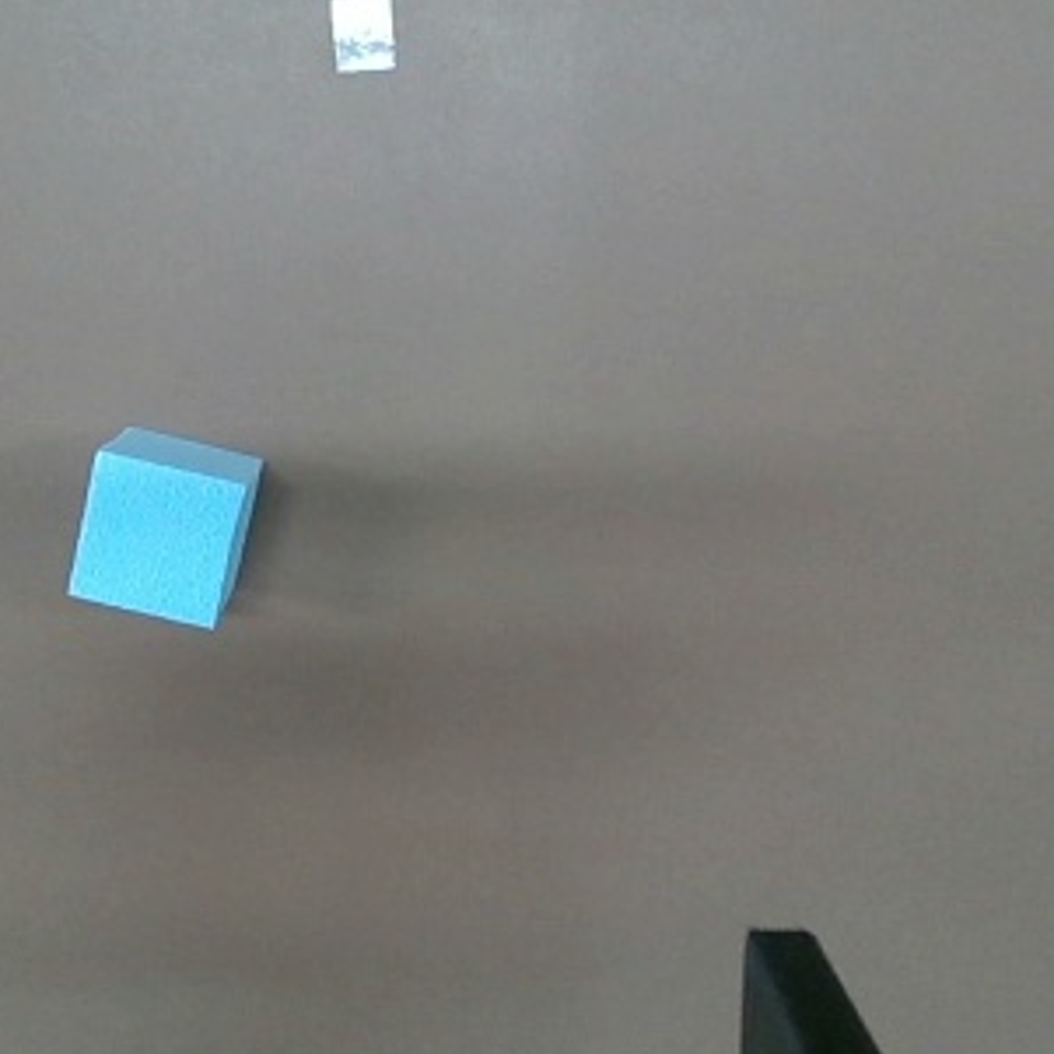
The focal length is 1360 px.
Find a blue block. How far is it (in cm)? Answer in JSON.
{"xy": [169, 498], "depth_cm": 53.0}
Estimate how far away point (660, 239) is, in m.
0.574
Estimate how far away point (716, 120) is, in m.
0.565
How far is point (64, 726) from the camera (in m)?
0.610
